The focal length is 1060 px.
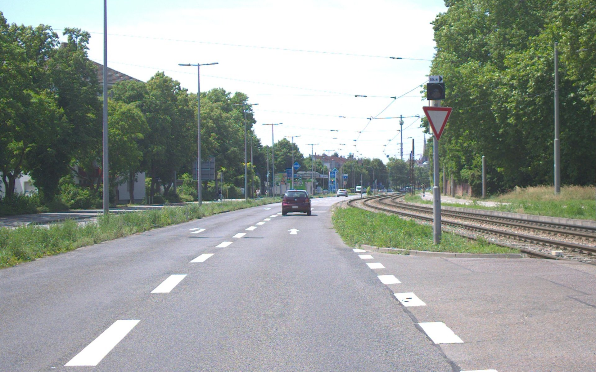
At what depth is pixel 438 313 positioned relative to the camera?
1236 cm

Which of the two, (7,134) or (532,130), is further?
(532,130)

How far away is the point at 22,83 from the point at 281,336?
194ft

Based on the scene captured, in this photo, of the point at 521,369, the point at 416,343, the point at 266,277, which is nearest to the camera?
the point at 521,369

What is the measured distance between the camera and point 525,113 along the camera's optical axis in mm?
78541

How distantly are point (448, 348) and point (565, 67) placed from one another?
196 feet

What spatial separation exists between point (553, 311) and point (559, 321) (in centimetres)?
81

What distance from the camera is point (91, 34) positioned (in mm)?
78551

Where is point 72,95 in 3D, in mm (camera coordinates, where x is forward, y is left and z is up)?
(79388, 16718, 6464)

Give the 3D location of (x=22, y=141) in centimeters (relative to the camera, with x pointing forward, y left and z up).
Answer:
(6508, 1674, 247)

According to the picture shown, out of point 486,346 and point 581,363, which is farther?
point 486,346

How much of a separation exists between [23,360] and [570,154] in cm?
7144

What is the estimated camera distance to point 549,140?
77681mm

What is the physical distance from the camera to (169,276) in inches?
727

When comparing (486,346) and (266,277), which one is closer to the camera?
(486,346)

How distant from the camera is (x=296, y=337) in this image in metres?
10.6

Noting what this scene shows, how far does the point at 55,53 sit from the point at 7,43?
22.1 metres

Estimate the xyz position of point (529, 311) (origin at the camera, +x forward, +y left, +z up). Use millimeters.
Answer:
(12142, -2665, -1464)

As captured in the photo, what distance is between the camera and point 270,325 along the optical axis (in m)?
11.5

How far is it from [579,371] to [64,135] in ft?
205

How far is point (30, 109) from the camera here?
193ft

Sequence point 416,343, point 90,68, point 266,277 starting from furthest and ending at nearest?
point 90,68
point 266,277
point 416,343

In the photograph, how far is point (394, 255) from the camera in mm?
23772
